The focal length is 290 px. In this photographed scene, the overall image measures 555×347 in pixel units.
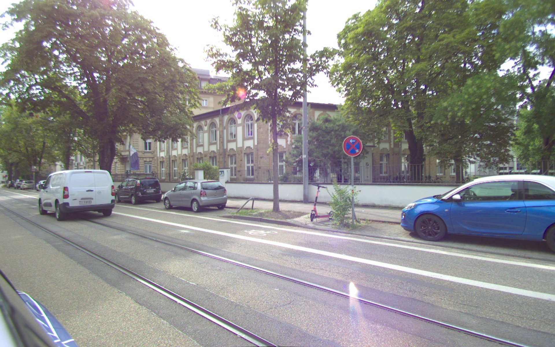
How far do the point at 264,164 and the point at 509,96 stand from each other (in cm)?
1693

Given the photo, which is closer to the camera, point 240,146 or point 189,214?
point 189,214

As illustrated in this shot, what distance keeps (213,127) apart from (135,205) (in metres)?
14.8

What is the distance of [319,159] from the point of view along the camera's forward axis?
63.7ft

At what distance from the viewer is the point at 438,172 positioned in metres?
32.9

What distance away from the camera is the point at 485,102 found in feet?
46.2

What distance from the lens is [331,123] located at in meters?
20.6

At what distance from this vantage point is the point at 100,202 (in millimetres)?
9831

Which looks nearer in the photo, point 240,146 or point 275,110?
point 275,110

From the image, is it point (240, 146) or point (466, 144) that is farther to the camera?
point (240, 146)

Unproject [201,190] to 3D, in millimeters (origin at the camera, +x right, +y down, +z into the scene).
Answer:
(-3220, 806, 12871)

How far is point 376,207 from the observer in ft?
40.4

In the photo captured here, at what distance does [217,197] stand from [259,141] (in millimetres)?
12960

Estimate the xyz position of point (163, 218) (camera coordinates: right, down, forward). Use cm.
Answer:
(-422, 172, 1111)

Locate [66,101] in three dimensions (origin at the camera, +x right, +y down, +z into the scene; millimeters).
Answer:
(-15574, -5193, 21764)

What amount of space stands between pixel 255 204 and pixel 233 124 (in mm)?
15045

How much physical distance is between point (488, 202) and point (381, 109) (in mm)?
15651

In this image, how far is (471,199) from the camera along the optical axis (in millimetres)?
6304

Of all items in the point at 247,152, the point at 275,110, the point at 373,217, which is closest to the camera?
the point at 373,217

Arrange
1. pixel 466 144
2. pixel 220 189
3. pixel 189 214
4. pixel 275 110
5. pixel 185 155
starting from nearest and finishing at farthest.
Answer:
pixel 275 110, pixel 189 214, pixel 220 189, pixel 466 144, pixel 185 155

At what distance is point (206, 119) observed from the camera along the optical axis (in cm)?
3092

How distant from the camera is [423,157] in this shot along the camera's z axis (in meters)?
21.4

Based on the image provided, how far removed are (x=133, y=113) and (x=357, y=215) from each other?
15958 mm
